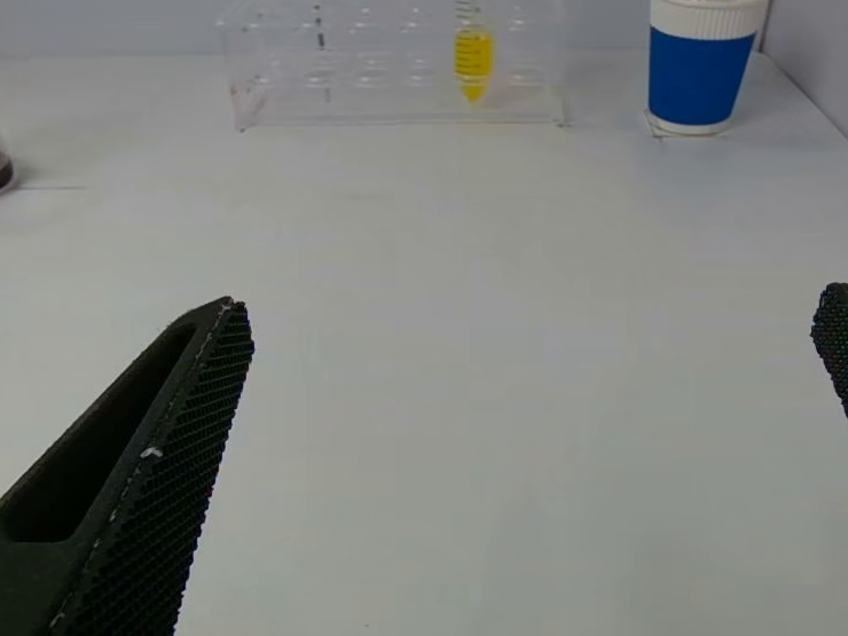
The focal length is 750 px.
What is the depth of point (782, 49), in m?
0.628
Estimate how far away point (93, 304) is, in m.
0.370
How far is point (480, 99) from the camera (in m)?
0.540
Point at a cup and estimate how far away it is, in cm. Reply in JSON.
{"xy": [706, 30], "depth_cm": 46.7}
